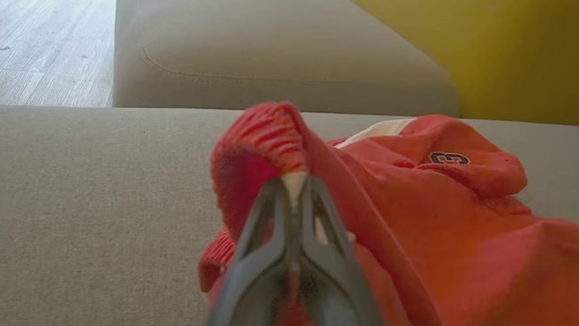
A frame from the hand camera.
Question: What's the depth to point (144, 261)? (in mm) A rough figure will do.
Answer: about 246 mm

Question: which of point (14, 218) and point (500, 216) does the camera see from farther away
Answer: point (500, 216)

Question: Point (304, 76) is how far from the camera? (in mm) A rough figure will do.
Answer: about 661 mm

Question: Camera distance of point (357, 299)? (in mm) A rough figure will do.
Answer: about 70 mm

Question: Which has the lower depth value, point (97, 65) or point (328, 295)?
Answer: point (328, 295)

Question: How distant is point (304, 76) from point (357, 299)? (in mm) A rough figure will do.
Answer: about 611 mm

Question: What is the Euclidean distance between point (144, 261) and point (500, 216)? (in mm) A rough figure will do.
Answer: about 239 mm

